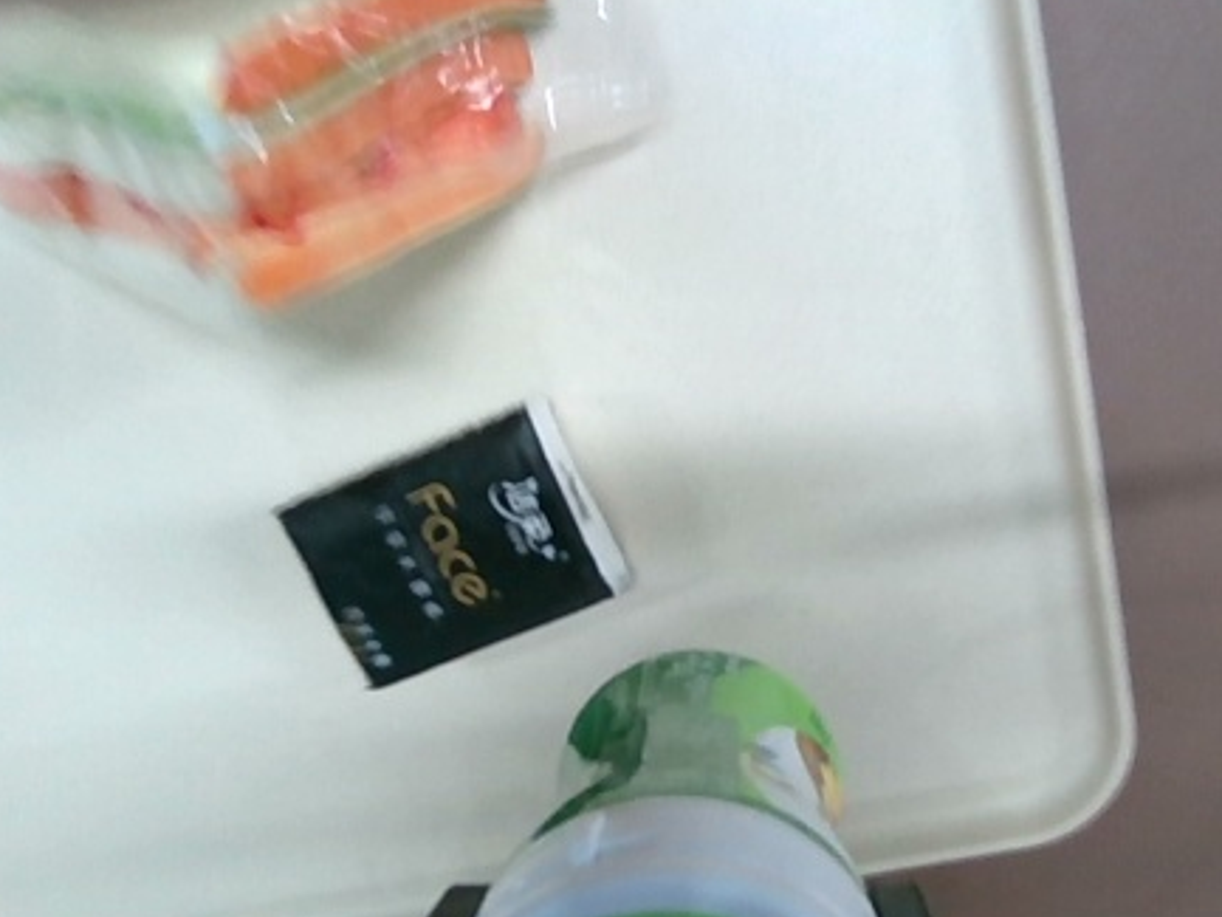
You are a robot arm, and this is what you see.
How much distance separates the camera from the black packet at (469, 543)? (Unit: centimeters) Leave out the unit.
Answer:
27
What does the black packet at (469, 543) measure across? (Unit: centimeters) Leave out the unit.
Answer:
5
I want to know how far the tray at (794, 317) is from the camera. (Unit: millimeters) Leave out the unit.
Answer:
284
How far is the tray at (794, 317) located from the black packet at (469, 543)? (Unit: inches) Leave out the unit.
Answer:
4
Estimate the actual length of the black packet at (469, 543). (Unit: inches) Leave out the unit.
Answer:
3
